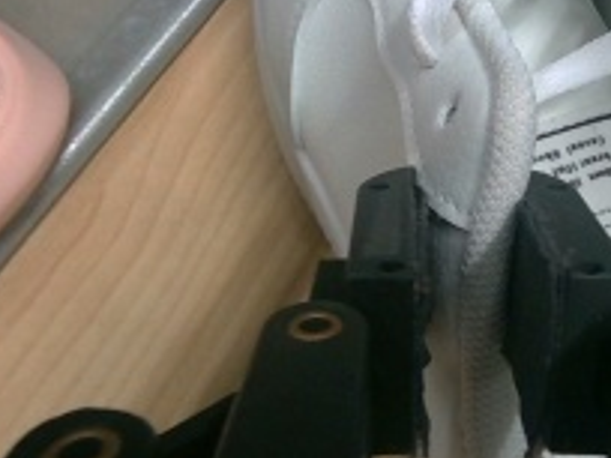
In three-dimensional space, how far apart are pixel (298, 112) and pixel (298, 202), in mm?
46 mm.

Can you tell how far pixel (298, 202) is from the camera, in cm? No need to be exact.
20 cm.

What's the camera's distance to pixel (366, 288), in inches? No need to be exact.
3 in.

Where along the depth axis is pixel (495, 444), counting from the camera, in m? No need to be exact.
0.09 m.

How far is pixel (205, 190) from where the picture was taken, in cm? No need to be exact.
21 cm.

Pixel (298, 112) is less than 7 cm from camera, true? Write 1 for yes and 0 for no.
0

